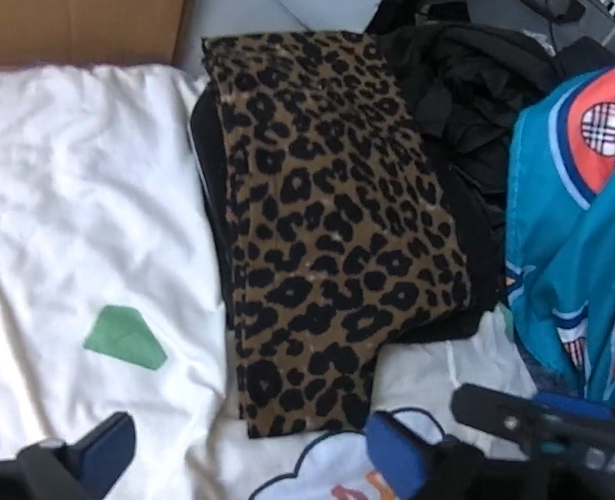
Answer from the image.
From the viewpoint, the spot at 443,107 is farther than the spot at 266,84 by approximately 5.0 inches.
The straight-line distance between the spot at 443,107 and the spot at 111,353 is 16.5 inches.
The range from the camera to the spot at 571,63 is 18.6 inches.
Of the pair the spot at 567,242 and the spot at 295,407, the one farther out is the spot at 567,242.
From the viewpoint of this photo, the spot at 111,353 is 10.5 inches away.
